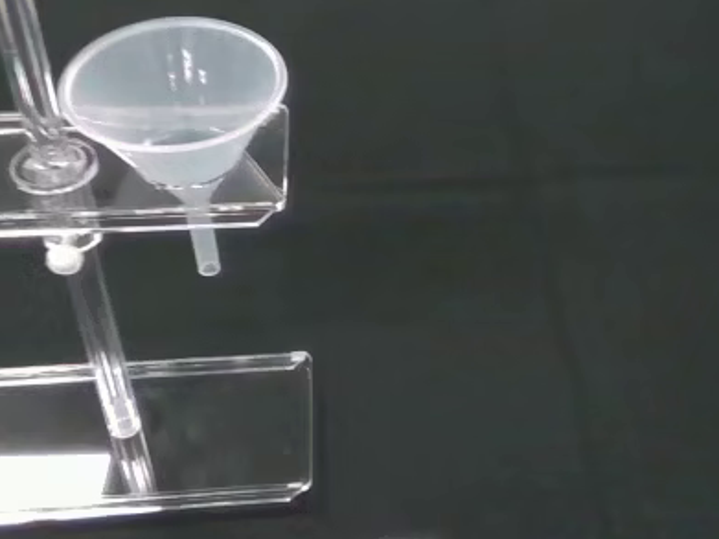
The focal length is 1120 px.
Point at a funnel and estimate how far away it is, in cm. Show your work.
Location: (175, 92)
Opposite edges: (137, 172), (276, 51)
Size in the image = sqrt((276 - 137)^2 + (172 - 51)^2) = 184 px
Actual size ≈ 7.8 cm
Distance = focal length * actual size / size in the image = 1120 * 7.8 / 184 = 47.5 cm
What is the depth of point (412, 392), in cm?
63.5
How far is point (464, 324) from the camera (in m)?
0.676
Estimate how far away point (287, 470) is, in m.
0.593
